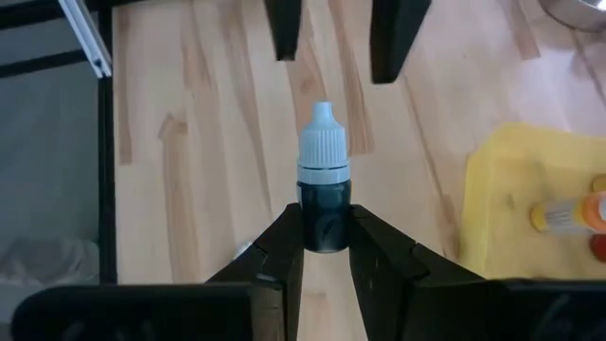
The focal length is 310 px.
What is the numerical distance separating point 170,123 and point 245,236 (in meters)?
0.17

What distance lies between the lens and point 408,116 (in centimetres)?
36.3

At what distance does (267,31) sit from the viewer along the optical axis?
40.5cm

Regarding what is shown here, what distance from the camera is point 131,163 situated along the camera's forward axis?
1.234ft

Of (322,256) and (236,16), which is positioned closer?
(322,256)

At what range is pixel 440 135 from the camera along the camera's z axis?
0.35m

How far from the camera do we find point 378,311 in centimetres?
8.3

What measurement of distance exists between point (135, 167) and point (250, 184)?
0.478 feet

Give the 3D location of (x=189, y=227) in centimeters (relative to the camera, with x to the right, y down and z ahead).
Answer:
(-12.7, 6.9, 35.2)

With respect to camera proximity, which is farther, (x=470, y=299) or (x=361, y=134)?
(x=361, y=134)

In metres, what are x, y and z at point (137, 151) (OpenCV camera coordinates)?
(-0.202, -0.021, 0.379)

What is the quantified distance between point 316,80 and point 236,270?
347mm

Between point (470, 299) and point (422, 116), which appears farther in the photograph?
point (422, 116)

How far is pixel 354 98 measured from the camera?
14.71 inches

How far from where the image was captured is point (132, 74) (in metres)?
0.41

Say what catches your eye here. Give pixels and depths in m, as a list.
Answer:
- small dark food coloring vial (322, 170): 0.095 m
- pale cap (322, 151): 0.095 m

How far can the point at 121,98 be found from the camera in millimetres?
399

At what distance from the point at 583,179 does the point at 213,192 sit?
16.23 inches
